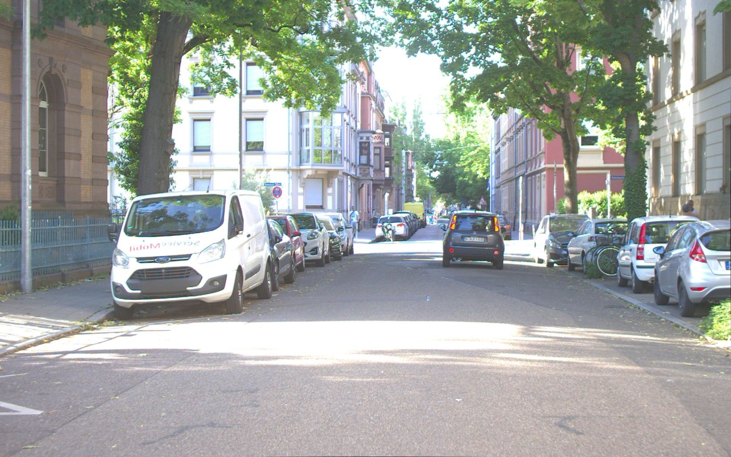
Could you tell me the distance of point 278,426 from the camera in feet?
30.2

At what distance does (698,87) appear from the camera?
129 feet

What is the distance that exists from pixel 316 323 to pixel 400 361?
490cm

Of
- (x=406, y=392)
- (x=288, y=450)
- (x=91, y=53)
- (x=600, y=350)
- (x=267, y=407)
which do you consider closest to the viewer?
(x=288, y=450)

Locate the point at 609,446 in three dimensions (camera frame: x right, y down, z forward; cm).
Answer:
(161, 144, 852)

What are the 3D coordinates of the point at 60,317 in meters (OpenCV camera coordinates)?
(-4.42, 1.36, 19.05)

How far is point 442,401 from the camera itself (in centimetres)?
1035

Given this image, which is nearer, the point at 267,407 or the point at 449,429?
the point at 449,429

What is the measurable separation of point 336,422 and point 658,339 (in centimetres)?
787

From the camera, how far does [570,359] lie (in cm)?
1348

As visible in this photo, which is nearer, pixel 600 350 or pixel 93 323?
pixel 600 350

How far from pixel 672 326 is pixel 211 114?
6016 centimetres

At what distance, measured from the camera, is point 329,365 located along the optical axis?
42.0 ft

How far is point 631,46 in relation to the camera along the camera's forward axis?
29.8 m

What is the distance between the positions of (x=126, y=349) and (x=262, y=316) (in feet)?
15.0

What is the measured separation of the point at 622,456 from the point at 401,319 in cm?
999

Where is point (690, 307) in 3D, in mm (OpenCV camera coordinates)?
(5433, 1377, 21615)

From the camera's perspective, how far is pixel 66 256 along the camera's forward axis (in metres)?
25.7

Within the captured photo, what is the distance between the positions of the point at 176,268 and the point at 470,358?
733 cm

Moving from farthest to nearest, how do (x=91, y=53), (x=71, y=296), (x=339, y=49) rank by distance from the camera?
(x=339, y=49), (x=91, y=53), (x=71, y=296)

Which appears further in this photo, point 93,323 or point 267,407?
point 93,323

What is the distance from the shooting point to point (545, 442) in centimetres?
861

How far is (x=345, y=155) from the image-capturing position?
247 ft
